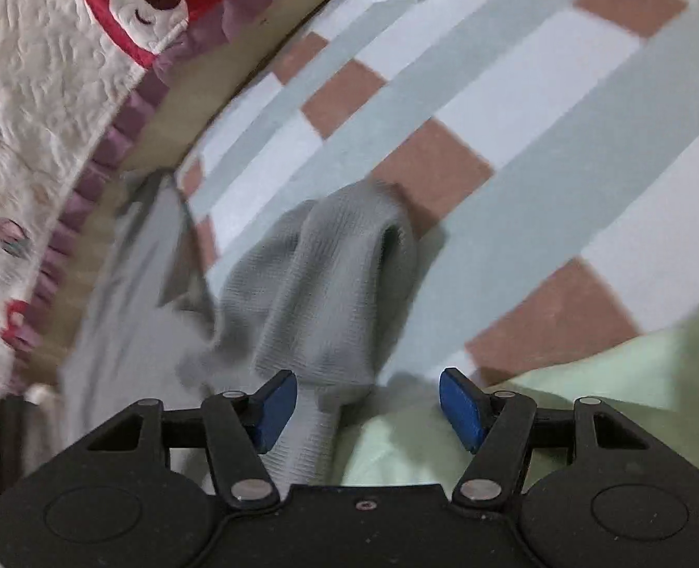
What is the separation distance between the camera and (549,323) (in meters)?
0.168

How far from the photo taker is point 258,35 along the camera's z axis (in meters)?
0.394

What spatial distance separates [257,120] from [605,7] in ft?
1.226

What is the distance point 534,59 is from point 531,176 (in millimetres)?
103

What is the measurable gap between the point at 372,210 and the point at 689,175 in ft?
0.593

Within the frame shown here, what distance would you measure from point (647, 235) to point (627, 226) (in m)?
0.012

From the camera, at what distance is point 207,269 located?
1.209 ft

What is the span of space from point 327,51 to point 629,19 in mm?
309

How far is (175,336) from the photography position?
1.175 ft

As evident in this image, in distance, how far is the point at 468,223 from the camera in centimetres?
21.4

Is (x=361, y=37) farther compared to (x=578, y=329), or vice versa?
(x=361, y=37)

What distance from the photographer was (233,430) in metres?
0.077

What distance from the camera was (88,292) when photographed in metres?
0.574

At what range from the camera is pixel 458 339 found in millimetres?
194

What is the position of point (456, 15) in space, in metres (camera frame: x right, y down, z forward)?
(0.092, -0.240, 0.276)

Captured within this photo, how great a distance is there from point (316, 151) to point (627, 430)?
1.016ft

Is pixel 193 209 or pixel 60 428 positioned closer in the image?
pixel 193 209

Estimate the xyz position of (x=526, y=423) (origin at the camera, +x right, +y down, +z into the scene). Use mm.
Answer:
(40, 31, 77)

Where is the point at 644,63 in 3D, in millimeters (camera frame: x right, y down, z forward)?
(188, -144, 165)

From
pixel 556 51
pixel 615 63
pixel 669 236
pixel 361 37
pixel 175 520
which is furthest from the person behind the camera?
pixel 361 37

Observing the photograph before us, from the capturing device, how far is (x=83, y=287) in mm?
562

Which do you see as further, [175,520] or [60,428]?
[60,428]

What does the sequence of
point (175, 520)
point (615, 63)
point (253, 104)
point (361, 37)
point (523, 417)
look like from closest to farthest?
point (175, 520), point (523, 417), point (615, 63), point (361, 37), point (253, 104)
